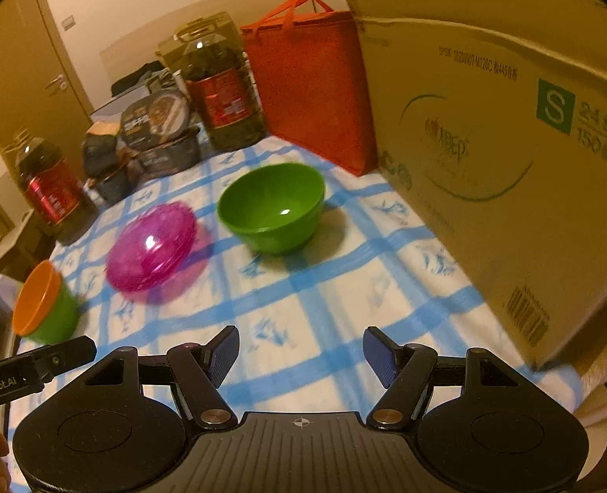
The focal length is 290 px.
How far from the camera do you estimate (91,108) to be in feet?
4.610

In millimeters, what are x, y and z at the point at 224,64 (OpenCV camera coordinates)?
(-172, -406, 544)

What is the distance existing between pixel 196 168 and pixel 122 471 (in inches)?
27.81

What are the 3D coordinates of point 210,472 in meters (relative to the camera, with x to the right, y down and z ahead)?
(-0.016, 0.039, 0.038)

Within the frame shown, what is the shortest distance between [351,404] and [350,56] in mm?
439

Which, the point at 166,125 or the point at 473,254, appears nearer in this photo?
the point at 473,254

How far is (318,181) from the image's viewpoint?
386mm

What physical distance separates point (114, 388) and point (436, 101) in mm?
313

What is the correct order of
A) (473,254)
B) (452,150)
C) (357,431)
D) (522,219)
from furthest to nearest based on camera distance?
(473,254) > (452,150) > (522,219) > (357,431)

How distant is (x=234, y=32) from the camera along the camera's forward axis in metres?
1.243

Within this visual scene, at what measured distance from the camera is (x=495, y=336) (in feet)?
0.849

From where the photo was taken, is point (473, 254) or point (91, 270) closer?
point (473, 254)

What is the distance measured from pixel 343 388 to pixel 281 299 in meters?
0.137

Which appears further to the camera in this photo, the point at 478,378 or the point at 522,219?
the point at 522,219

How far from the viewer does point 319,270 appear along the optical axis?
37.5cm

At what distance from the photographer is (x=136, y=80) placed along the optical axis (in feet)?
4.280

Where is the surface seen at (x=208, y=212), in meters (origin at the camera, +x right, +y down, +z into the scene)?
(-0.174, -0.064, 0.520)

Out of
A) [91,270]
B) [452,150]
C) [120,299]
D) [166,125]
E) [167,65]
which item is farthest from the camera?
[167,65]

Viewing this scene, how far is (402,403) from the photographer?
0.199 feet

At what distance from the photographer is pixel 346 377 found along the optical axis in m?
0.274

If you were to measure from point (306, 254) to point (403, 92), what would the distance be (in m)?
0.244

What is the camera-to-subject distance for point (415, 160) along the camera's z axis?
34.7 cm

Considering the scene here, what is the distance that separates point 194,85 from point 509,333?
72.9 centimetres
